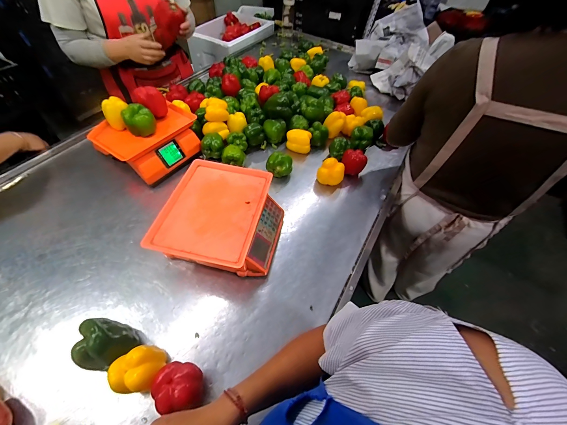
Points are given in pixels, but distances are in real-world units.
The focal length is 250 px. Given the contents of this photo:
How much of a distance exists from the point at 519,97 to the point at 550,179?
225mm

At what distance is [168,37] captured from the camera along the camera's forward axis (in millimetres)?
893

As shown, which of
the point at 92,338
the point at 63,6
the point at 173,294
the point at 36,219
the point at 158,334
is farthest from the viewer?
the point at 63,6

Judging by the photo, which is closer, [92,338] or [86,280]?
[92,338]

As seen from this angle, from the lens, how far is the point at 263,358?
0.539m

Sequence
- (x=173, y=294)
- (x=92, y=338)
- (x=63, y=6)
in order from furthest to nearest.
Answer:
1. (x=63, y=6)
2. (x=173, y=294)
3. (x=92, y=338)

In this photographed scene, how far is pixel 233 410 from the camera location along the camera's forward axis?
28.7 cm

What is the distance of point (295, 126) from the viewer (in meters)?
0.947

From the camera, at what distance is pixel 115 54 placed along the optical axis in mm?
896

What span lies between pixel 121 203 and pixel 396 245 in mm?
1065

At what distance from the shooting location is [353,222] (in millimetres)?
771

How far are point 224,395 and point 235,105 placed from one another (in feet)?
3.201

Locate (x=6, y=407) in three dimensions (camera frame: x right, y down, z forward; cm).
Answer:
(-50.4, 35.6, 45.0)

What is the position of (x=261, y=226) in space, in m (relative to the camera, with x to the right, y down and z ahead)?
(-0.059, 0.038, 0.657)

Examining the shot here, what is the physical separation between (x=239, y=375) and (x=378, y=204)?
0.628 meters

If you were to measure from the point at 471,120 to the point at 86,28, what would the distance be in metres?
1.246

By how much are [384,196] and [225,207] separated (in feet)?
1.747

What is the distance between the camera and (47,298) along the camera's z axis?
1.914 ft

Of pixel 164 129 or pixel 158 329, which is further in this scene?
pixel 164 129

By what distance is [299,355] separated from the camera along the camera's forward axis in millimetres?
350

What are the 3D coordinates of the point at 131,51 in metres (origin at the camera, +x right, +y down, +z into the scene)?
(-0.547, -0.582, 0.890)

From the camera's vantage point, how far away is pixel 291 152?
3.151 ft

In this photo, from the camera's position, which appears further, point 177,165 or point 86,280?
point 177,165
